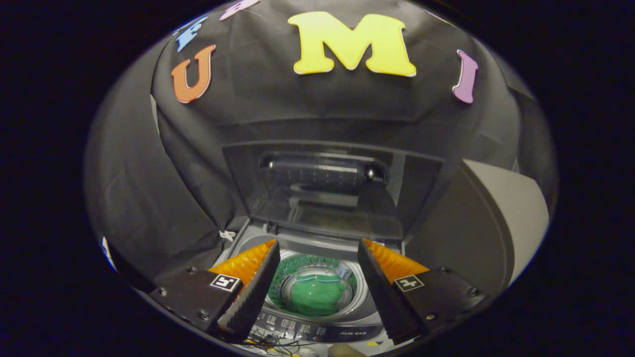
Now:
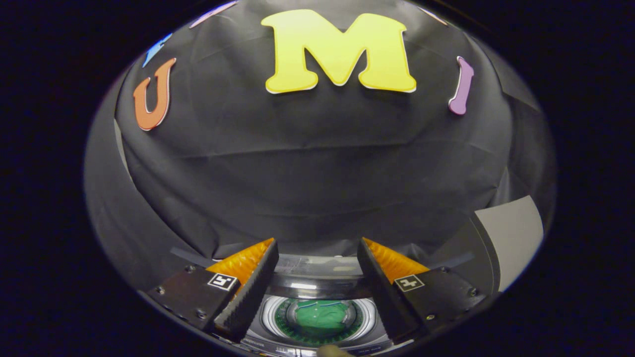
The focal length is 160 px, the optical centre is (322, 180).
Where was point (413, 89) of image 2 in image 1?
[414, 74]
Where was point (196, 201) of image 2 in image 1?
[221, 166]
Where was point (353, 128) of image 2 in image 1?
[364, 104]
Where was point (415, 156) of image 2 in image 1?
[422, 134]
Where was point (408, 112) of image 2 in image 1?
[412, 94]
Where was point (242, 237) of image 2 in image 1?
[258, 205]
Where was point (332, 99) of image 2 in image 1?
[345, 80]
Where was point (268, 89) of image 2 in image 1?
[295, 70]
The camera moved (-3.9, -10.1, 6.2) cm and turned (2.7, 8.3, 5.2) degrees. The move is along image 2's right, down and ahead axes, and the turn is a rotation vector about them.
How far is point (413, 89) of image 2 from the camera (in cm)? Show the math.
In image 1: (414, 74)
Lens distortion: too large to triangulate
Estimated depth ~ 28.7 cm
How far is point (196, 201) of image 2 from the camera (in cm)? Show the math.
In image 1: (221, 166)
Lens distortion: too large to triangulate
Estimated depth ~ 52.8 cm
